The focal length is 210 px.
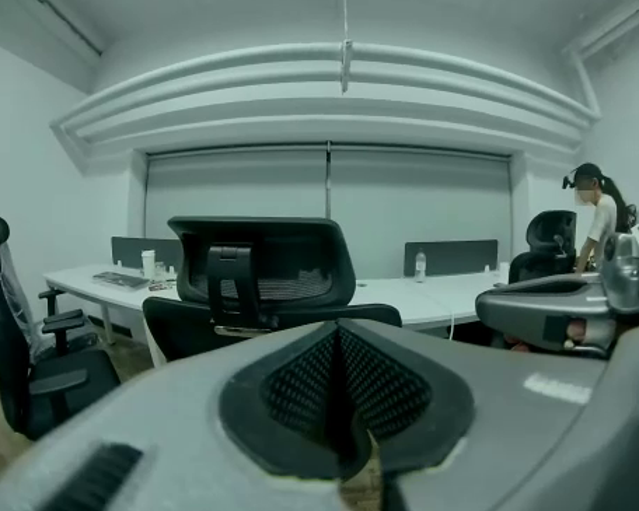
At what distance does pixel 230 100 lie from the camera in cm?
114.9

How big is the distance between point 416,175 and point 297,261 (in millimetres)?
1492

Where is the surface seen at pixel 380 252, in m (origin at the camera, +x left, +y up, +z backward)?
(-0.459, 0.015, -1.562)

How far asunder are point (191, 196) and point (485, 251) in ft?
7.638

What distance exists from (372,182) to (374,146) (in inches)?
11.38

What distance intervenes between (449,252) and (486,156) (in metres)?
1.008

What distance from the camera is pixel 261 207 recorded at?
1559 mm

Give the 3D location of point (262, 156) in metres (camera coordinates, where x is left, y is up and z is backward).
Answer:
(0.449, 0.764, -1.496)

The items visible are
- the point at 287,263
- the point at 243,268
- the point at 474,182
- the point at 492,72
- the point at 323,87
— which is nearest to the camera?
the point at 243,268

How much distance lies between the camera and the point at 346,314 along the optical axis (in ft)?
1.087

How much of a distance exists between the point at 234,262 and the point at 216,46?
2029 mm

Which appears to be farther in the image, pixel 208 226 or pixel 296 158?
pixel 296 158

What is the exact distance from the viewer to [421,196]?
1480 mm

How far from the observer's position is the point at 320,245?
34.5 centimetres

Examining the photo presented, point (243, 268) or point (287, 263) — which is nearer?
point (243, 268)

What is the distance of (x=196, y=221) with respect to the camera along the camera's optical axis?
0.877 ft

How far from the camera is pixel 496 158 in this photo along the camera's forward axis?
1388 millimetres

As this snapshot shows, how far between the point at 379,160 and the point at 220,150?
127.2cm

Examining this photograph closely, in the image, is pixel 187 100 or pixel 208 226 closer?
pixel 208 226

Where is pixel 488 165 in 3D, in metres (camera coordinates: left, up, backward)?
(-1.455, 0.725, -1.405)

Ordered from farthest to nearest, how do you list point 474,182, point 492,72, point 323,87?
point 474,182 > point 323,87 > point 492,72

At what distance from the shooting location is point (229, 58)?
75.0cm

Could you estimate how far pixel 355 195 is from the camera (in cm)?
150.9
